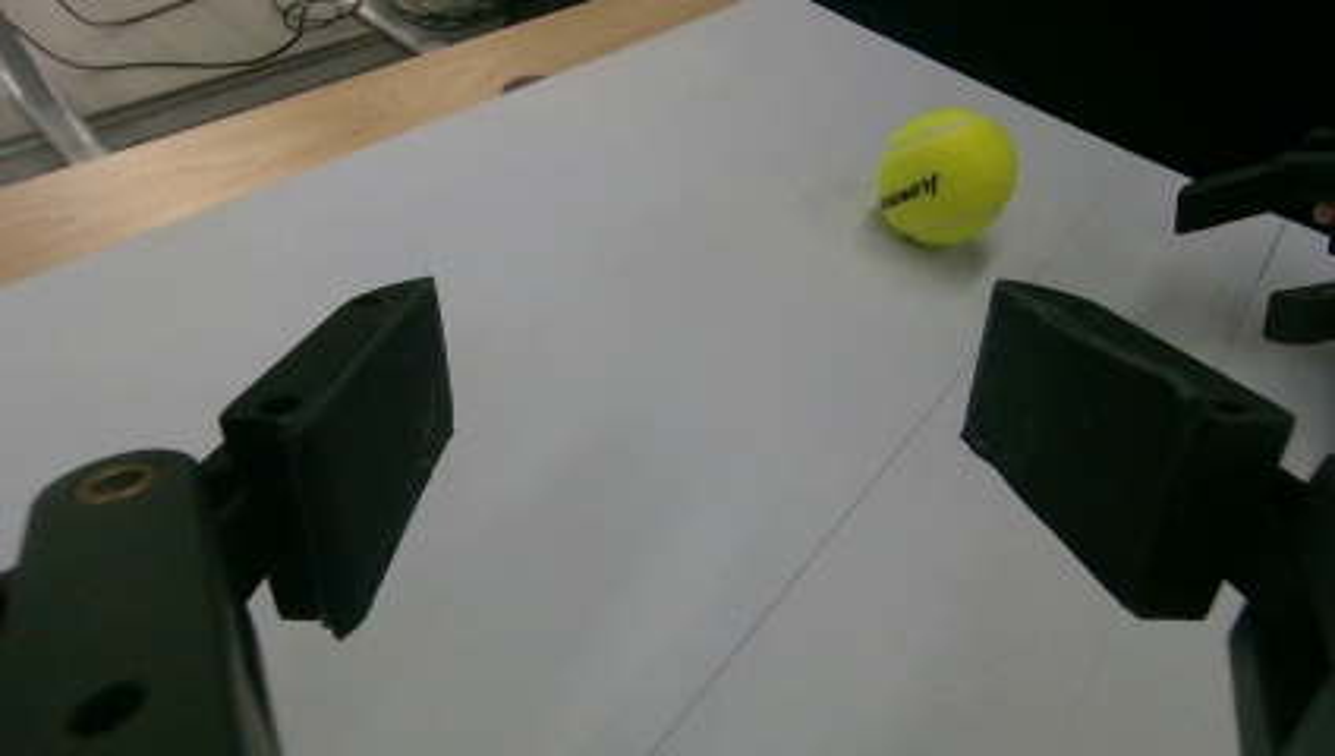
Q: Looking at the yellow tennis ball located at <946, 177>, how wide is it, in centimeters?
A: 6.4 cm
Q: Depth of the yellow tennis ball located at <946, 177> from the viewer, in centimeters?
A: 32.0 cm
